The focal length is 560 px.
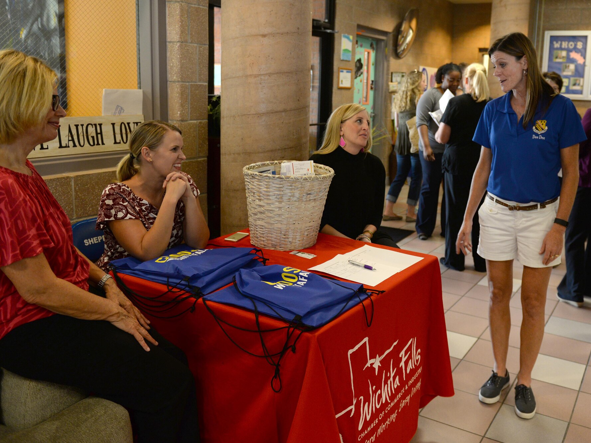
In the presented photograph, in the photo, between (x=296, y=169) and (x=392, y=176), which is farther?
(x=392, y=176)

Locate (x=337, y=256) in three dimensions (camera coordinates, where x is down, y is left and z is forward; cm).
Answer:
(13, -15, 205)

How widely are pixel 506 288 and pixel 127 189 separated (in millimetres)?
1651

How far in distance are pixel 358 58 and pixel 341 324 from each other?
635cm

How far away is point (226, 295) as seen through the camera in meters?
1.62

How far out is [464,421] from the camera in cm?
239

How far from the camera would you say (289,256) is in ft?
6.77

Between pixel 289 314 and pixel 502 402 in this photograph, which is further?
pixel 502 402

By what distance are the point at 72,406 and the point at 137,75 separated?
2093 mm

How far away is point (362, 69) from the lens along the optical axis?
7494 mm

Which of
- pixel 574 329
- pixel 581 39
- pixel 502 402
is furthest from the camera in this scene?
pixel 581 39

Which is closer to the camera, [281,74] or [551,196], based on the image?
[551,196]

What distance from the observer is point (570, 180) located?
2196 millimetres

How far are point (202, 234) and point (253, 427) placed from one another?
2.79ft

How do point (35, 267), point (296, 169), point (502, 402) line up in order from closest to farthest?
point (35, 267) < point (296, 169) < point (502, 402)

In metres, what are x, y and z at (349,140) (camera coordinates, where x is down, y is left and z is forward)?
(-0.38, -0.25, 2.62)

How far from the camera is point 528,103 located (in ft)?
7.25

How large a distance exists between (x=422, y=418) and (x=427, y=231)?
316 cm

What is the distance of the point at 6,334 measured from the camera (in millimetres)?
1465

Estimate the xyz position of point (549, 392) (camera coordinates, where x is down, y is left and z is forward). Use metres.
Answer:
(0.81, -1.19, 2.64)

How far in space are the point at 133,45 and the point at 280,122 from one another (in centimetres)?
96

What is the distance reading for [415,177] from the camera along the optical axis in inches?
240

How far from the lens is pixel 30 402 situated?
5.02 ft
